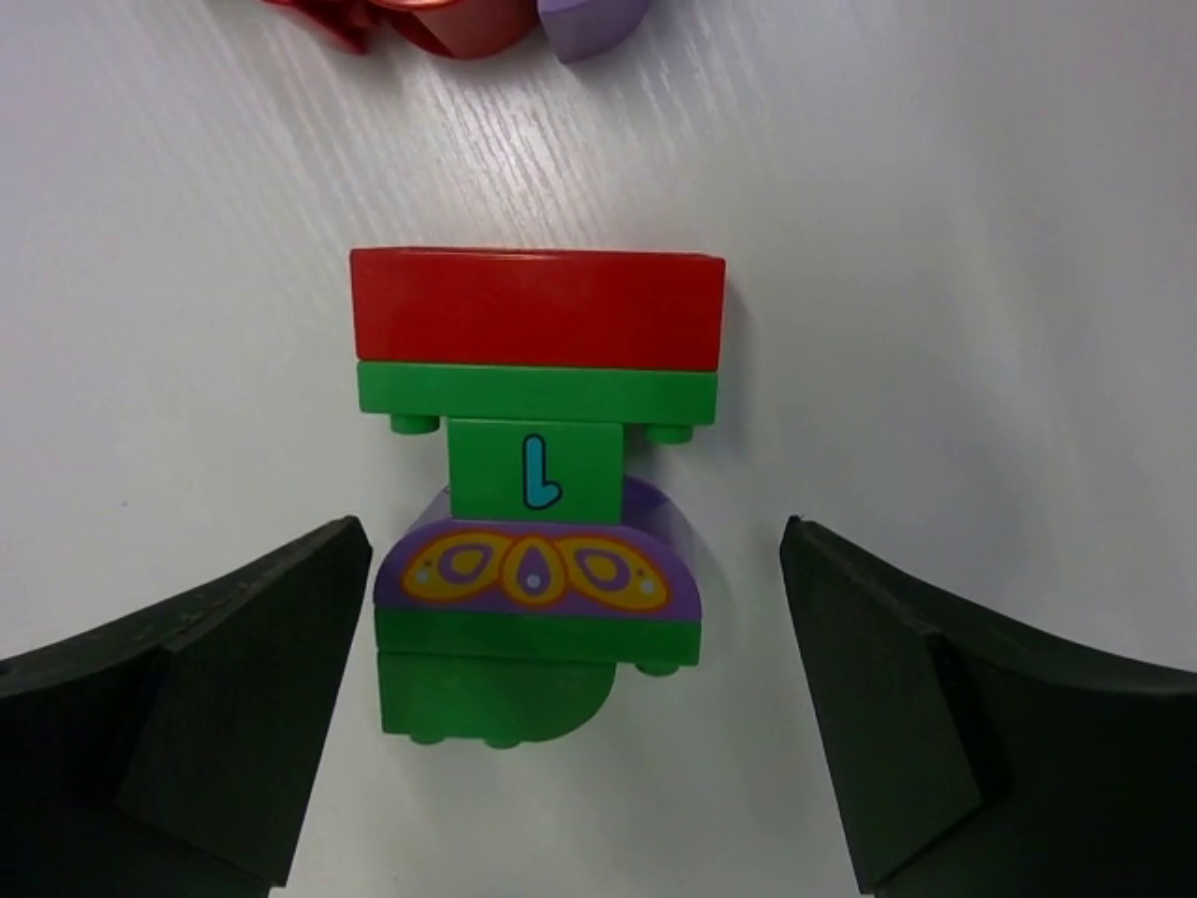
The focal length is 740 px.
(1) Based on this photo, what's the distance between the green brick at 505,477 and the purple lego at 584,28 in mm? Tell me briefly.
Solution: Best guess: 79 mm.
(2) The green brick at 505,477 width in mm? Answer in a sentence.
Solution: I'd say 18 mm.
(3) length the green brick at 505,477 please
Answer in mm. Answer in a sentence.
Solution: That's around 31 mm.
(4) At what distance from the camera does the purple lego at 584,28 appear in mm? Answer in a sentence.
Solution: The purple lego at 584,28 sits about 124 mm away.
